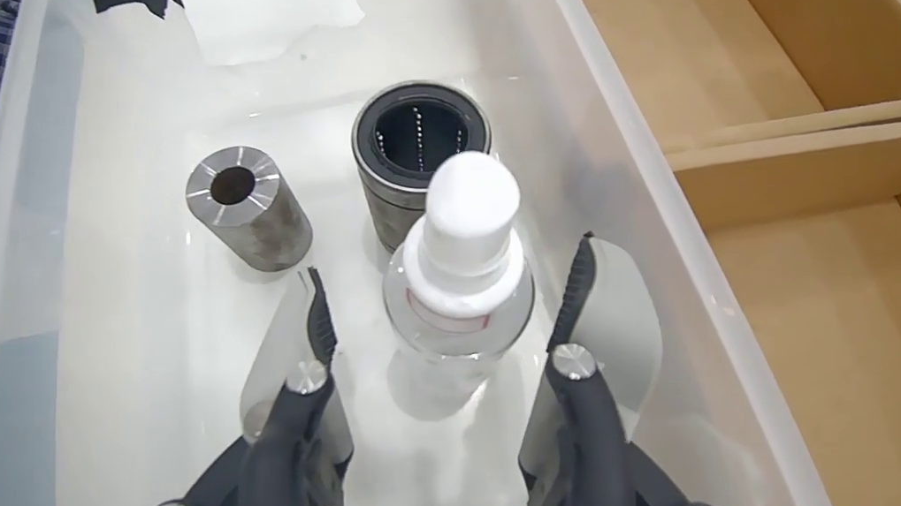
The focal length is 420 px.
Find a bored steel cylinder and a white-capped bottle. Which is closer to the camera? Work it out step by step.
Bored steel cylinder: at (249, 211), depth ≈ 16.6 cm
White-capped bottle: at (461, 297), depth ≈ 9.0 cm
Comparison: 9.0 < 16.6
Answer: white-capped bottle
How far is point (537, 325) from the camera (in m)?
0.203
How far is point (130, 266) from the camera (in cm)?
18.7
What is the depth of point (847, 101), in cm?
23.4
